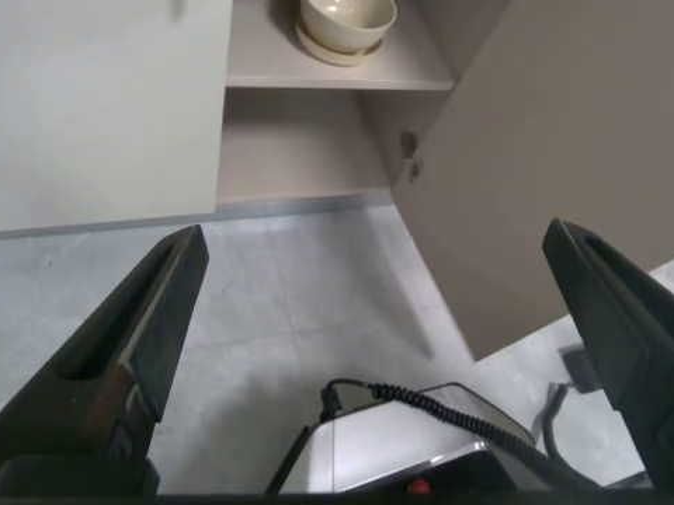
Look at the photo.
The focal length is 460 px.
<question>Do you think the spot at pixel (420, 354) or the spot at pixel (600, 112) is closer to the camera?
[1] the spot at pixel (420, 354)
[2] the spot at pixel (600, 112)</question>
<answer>[2]</answer>
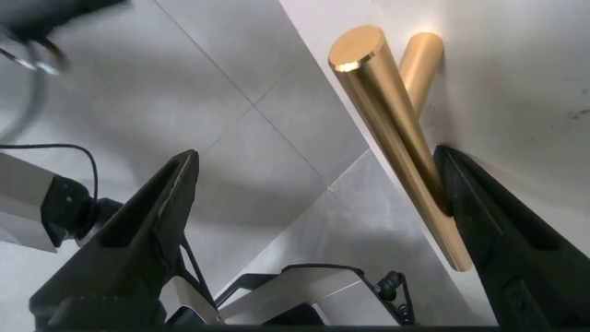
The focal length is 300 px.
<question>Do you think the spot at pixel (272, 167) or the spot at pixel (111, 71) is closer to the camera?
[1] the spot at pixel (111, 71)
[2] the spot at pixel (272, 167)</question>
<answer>[1]</answer>
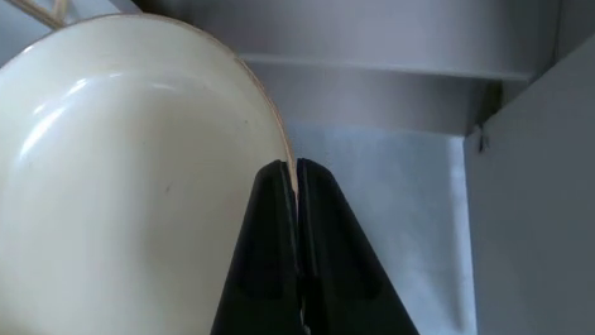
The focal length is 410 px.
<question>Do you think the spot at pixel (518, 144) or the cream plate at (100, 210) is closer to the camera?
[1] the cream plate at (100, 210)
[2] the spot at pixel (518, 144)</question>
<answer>[1]</answer>
